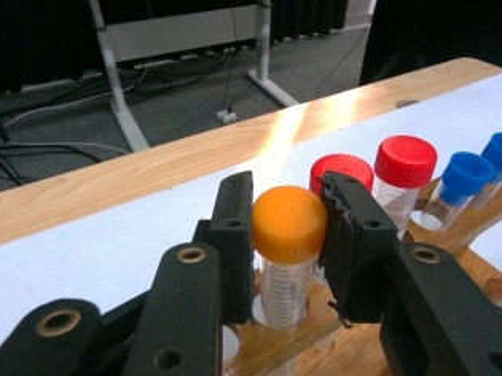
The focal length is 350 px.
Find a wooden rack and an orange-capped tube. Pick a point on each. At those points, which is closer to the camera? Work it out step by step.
Wooden rack: at (467, 238), depth: about 16.2 cm
Orange-capped tube: at (287, 230), depth: about 8.5 cm
Compare the depths: 8.5 < 16.2
Closer: orange-capped tube
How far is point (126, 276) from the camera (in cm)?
23.7
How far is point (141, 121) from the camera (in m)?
1.579
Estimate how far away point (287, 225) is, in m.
0.086
